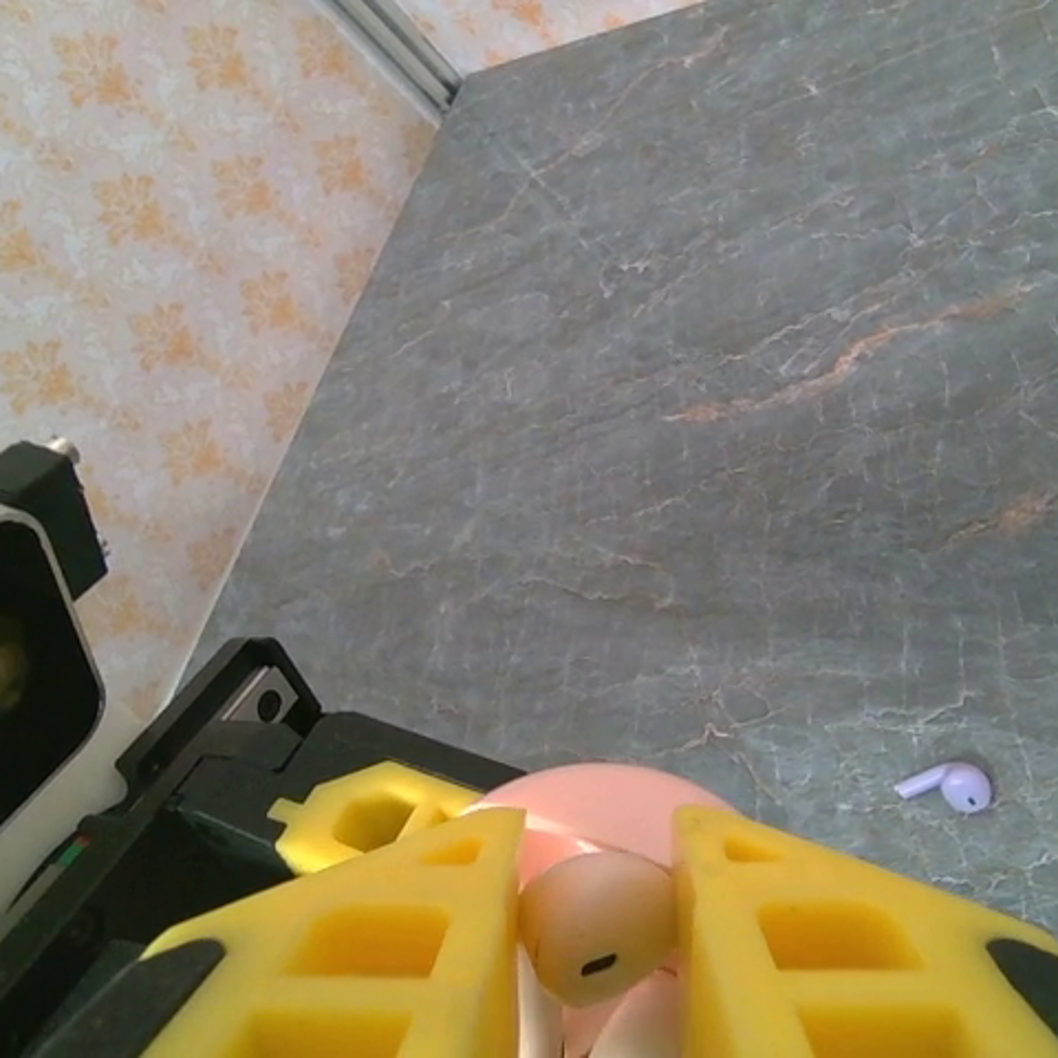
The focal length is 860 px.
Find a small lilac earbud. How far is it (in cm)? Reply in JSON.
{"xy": [962, 783], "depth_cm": 29.5}
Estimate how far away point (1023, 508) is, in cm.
33.0
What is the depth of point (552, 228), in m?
0.59
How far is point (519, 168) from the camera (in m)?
0.64
